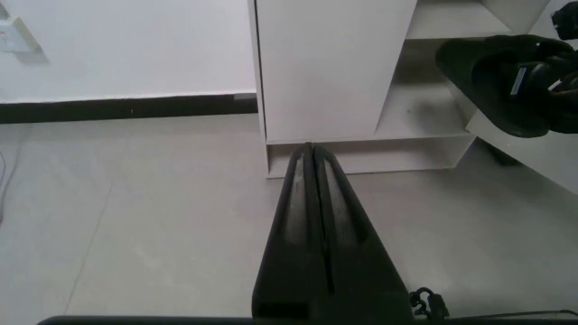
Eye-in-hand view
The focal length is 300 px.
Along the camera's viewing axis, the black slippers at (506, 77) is 12.6 in out.
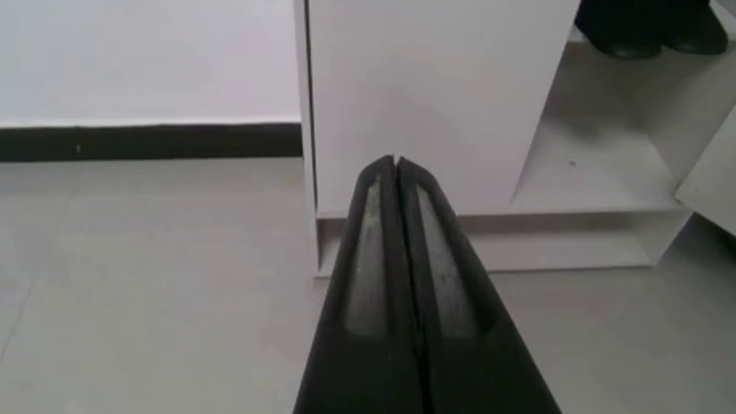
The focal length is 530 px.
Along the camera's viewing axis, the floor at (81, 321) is 22.5 in out.
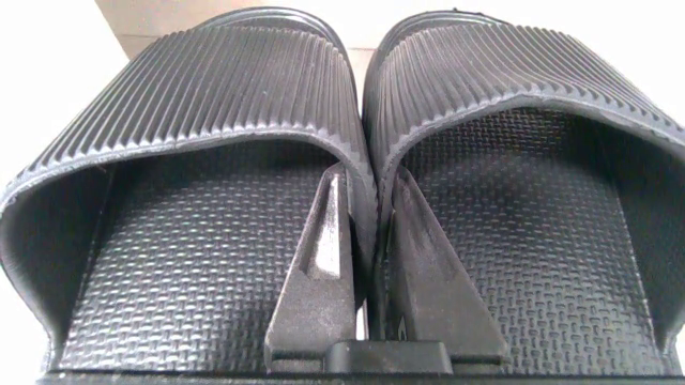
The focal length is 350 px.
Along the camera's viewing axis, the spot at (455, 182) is 5.6 in out.
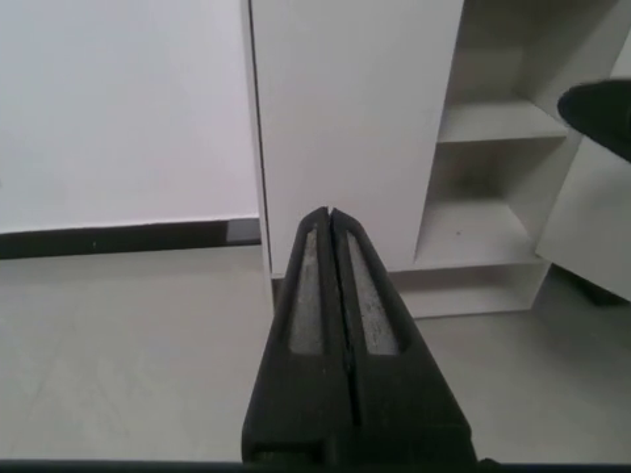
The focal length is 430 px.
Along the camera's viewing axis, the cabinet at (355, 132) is 19.1 in out.
